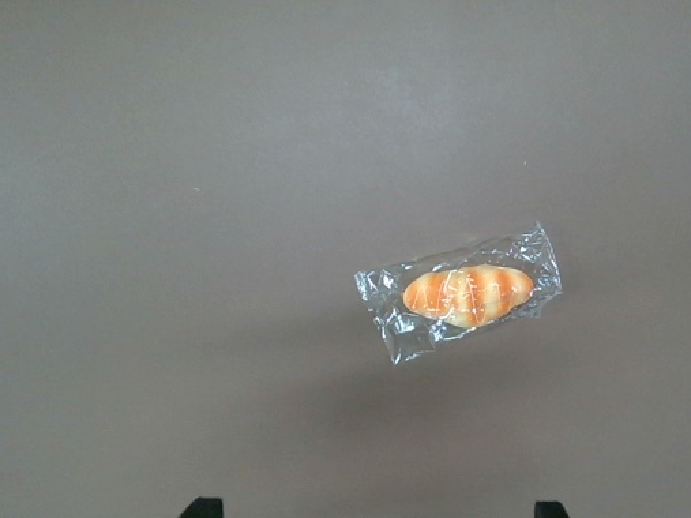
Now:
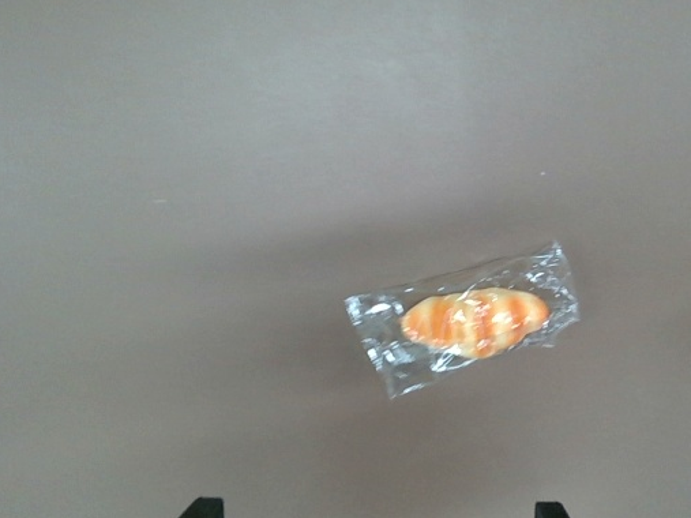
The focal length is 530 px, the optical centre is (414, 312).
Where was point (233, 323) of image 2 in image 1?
[255, 296]
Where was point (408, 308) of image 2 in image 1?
[408, 283]
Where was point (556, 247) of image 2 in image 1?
[539, 226]
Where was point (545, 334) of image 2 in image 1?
[533, 307]
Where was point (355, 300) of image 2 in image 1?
[362, 276]
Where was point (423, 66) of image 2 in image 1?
[419, 71]
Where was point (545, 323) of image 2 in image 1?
[531, 295]
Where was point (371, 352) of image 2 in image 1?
[376, 321]
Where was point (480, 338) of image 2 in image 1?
[471, 307]
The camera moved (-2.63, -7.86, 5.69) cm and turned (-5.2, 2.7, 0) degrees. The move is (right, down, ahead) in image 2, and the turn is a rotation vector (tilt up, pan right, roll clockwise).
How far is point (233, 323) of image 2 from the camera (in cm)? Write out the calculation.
Match in image 1: (255, 296)
Lens distortion: small
Corrected for the turn = (255, 296) rotated by (5.2, -2.7, 0) degrees = (226, 247)
Parallax in y = 247 - 323 = -76 px
Pixels from centre = 247 - 312 = -65 px
Depth = (focal length * move down - pixels from centre * move ahead) / parallax = (530 * (-7.86) - (-65) * 5.69) / (-76) = (-4165.8 - (-369.85)) / (-76) = -3795.95 / (-76) = 49.9 cm
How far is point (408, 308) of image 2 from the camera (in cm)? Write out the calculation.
Match in image 1: (408, 283)
Lens distortion: small
Corrected for the turn = (408, 283) rotated by (5.2, -2.7, 0) degrees = (383, 234)
Parallax in y = 234 - 308 = -74 px
Pixels from centre = 234 - 312 = -78 px
Depth = (focal length * move down - pixels from centre * move ahead) / parallax = (530 * (-7.86) - (-78) * 5.69) / (-74) = (-4165.8 - (-443.82)) / (-74) = -3721.98 / (-74) = 50.3 cm
